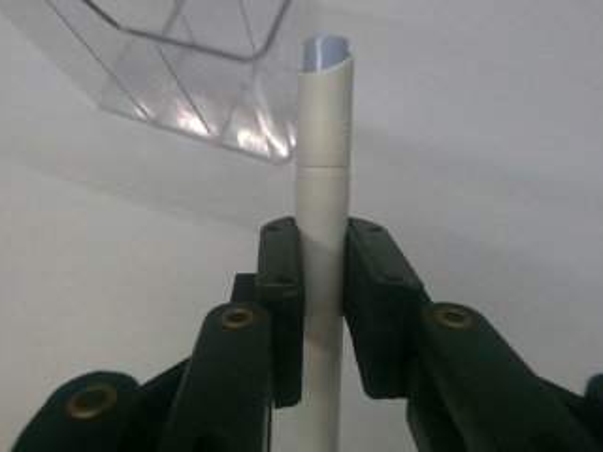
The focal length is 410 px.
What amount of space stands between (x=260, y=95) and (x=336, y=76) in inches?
3.40

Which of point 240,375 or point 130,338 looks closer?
point 240,375

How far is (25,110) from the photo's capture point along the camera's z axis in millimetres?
250

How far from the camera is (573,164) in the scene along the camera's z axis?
0.699ft

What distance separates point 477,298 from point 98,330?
0.188 m

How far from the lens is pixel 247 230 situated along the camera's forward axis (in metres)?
0.215

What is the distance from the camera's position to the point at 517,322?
193 millimetres

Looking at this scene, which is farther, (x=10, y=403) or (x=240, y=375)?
(x=10, y=403)

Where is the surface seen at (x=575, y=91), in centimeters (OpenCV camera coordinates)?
(14.5, -7.1, 22.5)

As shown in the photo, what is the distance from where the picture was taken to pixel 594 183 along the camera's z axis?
210mm

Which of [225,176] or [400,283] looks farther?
[225,176]

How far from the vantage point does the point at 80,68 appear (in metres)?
0.194

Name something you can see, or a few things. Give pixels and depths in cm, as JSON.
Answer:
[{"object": "pen", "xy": [323, 217], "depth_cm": 7.9}]

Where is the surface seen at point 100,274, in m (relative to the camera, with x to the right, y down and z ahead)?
(-0.108, 0.026, 0.214)

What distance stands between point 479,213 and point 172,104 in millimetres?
160

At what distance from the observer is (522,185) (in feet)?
0.695

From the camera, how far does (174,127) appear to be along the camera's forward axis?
226 mm

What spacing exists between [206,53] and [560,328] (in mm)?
190
